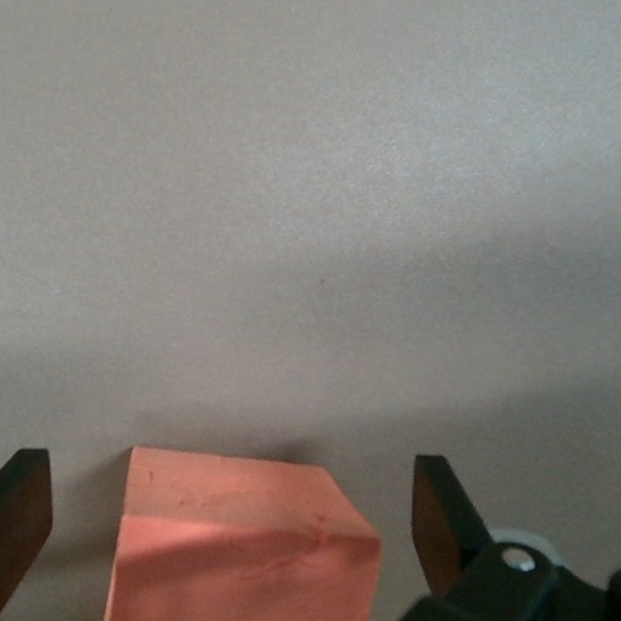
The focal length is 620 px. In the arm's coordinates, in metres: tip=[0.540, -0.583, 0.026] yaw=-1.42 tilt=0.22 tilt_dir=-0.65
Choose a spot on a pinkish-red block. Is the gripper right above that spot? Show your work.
Pinkish-red block: pixel (232, 543)
Spot straight below the gripper: (233, 490)
Gap right in the picture ≈ -0.002 m
Gap up in the picture ≈ -0.003 m
Picture right, in the arm's axes = (cos(yaw), sin(yaw)) = (cos(-1.42), sin(-1.42)) = (0.150, -0.989)
Picture up, in the arm's axes = (-sin(yaw), cos(yaw)) = (0.989, 0.150)
Move = gap right · picture right + gap up · picture up = -0.002 · (0.150, -0.989) + (-0.003) · (0.989, 0.150) = (-0.003, 0.002) m
Target = tip + move = (0.540, -0.583) + (-0.003, 0.002) = (0.537, -0.581) m
Distance to move = √((-0.003)² + 0.002²) = 0.004 m
Lined up (within 0.02 m)? 0.004 < 0.02, so yes
